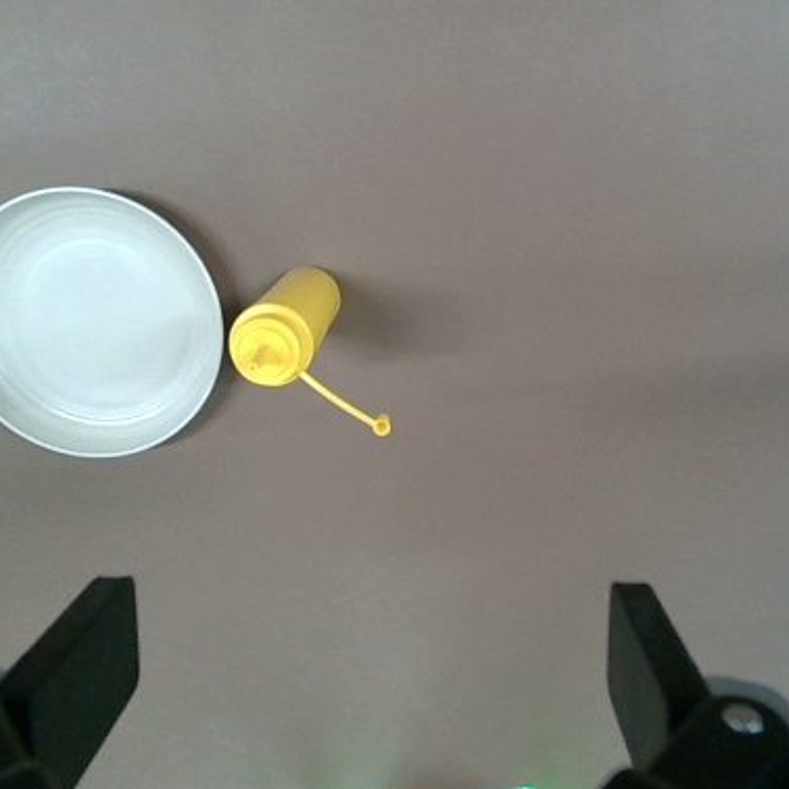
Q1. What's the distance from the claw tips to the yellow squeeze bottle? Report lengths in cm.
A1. 28.4 cm.

